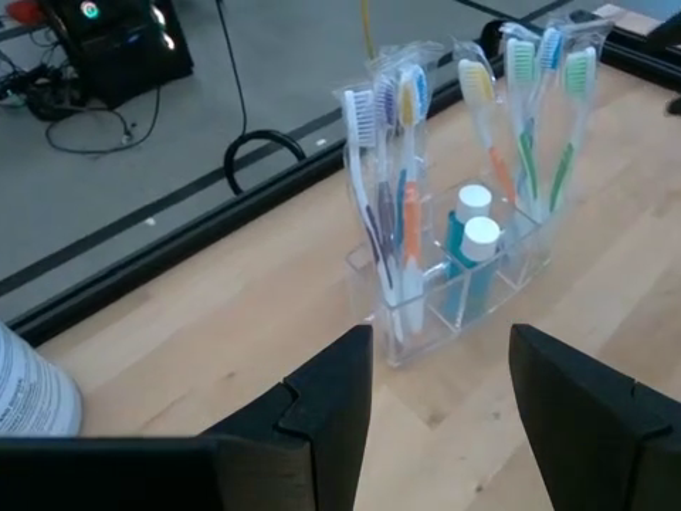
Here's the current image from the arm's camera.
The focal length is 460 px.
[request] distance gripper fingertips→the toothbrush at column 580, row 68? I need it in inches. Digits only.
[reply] 9.1
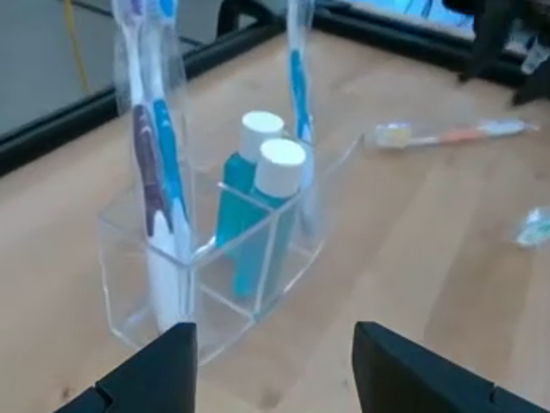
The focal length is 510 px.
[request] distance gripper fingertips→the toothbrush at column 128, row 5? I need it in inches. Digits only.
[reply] 6.7
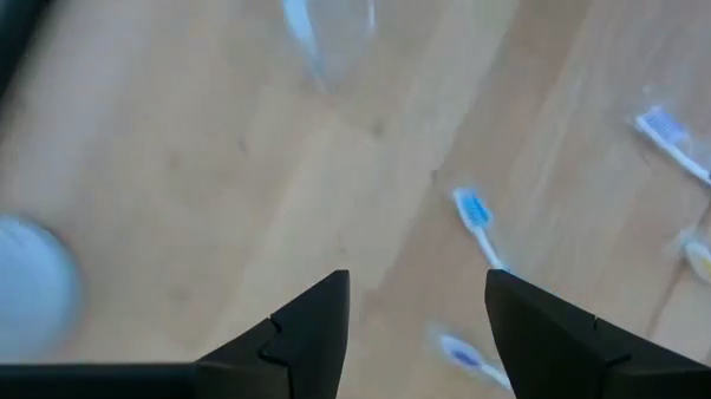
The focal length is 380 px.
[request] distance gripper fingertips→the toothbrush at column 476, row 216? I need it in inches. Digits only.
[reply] 6.8
